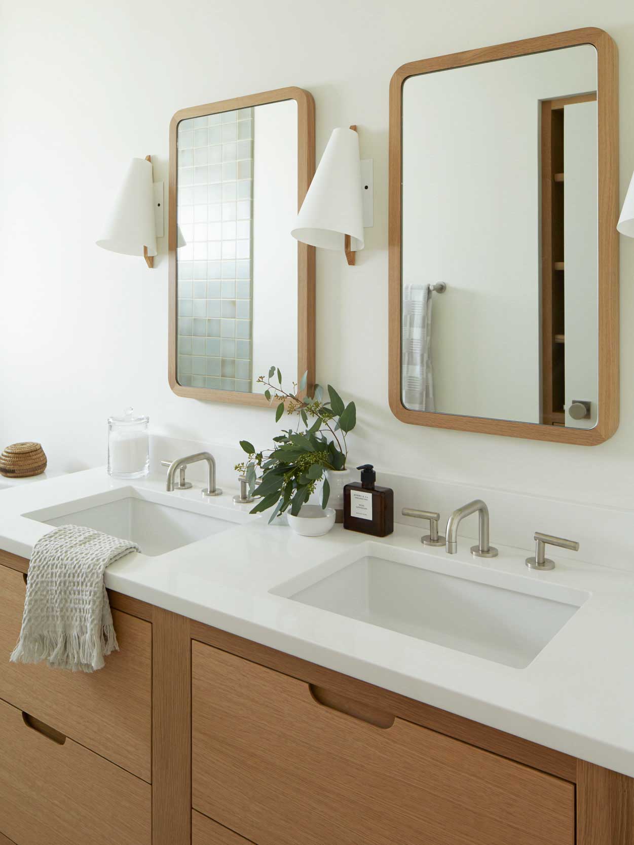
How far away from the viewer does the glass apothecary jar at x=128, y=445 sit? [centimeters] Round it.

~239cm

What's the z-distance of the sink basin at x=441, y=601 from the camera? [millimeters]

~1834mm

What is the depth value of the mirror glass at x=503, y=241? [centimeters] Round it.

~184cm

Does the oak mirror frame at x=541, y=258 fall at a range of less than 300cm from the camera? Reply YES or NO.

YES

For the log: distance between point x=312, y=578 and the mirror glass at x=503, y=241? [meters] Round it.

~0.71m

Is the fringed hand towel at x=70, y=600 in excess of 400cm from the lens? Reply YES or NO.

NO

